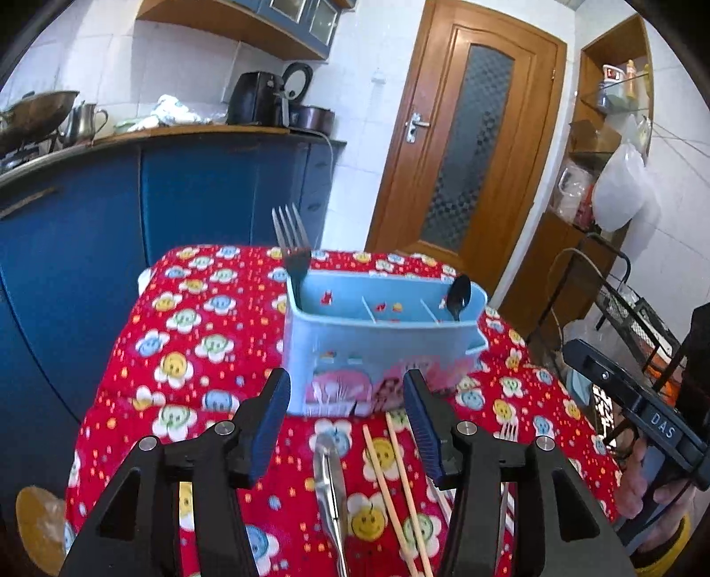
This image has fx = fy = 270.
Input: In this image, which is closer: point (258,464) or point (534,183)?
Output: Point (258,464).
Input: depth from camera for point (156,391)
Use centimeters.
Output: 20.1 centimetres.
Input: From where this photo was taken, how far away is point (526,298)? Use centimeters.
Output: 120.9 centimetres.
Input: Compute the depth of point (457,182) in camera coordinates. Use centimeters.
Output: 133.0 centimetres.
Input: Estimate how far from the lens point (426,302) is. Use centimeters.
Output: 26.2 centimetres.
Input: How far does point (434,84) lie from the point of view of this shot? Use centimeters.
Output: 107.0 centimetres.
